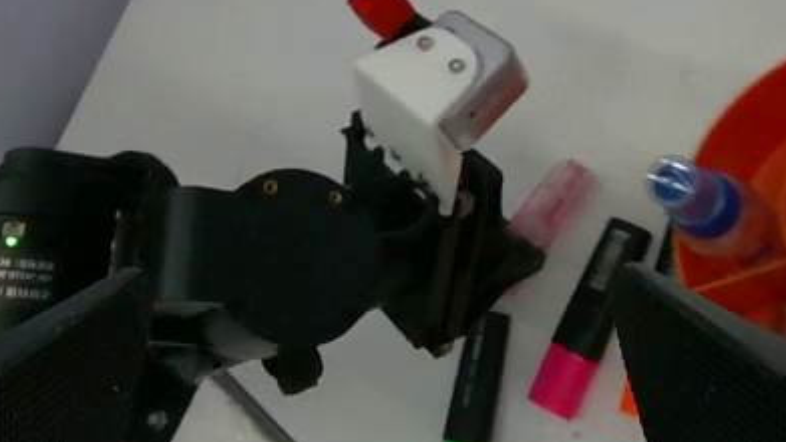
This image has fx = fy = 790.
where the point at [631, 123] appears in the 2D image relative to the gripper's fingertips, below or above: above
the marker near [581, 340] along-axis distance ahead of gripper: 105 mm
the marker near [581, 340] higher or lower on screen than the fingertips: lower
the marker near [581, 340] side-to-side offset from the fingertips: 98 mm right
